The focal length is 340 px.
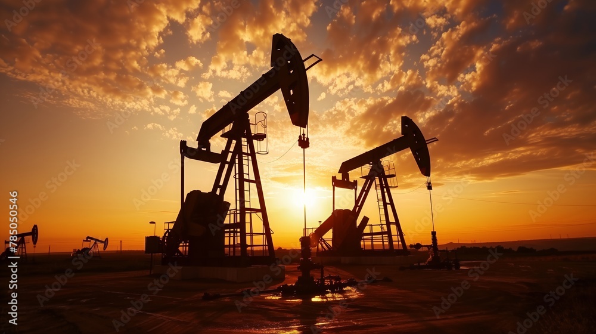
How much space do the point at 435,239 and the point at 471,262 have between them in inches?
398

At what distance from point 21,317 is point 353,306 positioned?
23.1 ft

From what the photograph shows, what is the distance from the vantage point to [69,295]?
10.6m

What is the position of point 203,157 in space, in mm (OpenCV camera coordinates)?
(-4388, -457, 15953)

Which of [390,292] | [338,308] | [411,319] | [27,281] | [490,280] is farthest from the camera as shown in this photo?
[27,281]

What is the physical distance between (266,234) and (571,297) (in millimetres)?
9653

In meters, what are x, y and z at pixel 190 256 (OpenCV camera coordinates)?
(-4.85, 4.02, 15.48)

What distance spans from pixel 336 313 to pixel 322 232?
61.4ft

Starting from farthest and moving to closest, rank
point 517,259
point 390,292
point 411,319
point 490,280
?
1. point 517,259
2. point 490,280
3. point 390,292
4. point 411,319

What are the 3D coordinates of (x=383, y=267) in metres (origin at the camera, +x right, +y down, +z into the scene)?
(5.06, 5.94, 20.33)

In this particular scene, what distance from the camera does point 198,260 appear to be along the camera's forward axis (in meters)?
15.0

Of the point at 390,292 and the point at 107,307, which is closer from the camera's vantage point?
the point at 107,307

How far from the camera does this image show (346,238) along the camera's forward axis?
24.5 meters

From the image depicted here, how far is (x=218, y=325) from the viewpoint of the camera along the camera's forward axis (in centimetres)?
620

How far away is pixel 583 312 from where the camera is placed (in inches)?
265

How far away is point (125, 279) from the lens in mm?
15977

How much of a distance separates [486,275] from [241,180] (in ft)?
35.2

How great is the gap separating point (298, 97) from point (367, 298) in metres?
6.66

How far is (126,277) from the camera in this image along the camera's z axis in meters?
17.1

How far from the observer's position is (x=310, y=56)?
40.1 ft

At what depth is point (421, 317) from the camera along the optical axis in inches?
256

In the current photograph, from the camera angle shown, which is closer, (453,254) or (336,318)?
(336,318)

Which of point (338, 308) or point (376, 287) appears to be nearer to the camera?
point (338, 308)
